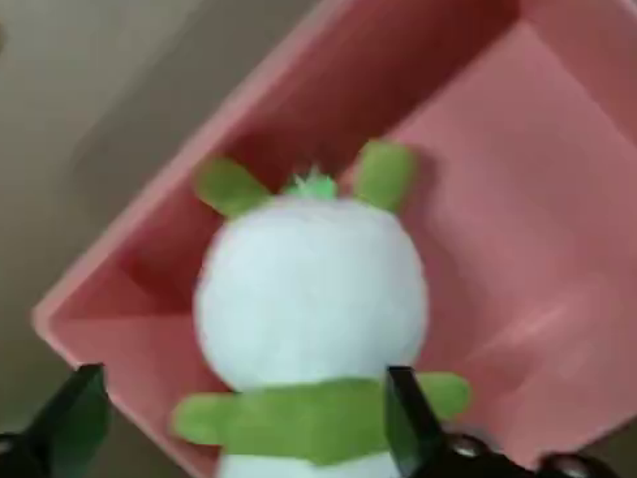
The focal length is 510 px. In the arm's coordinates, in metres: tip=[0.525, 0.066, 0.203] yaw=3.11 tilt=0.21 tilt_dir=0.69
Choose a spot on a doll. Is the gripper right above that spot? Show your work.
Doll: pixel (309, 298)
Spot straight below the gripper: (289, 262)
Gap right in the picture ≈ 0.011 m
Gap up in the picture ≈ -0.016 m
Picture right, in the arm's axes = (cos(yaw), sin(yaw)) = (cos(3.11), sin(3.11)) = (-1.000, 0.032)
Picture up, in the arm's axes = (-sin(yaw), cos(yaw)) = (-0.032, -1.000)
Move = gap right * picture right + gap up * picture up = 0.011 * (-1.000, 0.032) + (-0.016) * (-0.032, -1.000) = (-0.010, 0.016) m
Target = tip + move = (0.525, 0.066) + (-0.010, 0.016) = (0.515, 0.082) m
Length of the move = sqrt((-0.010)^2 + 0.016^2) = 0.019 m
Lined up (within 0.02 m)? 0.019 < 0.02, so yes
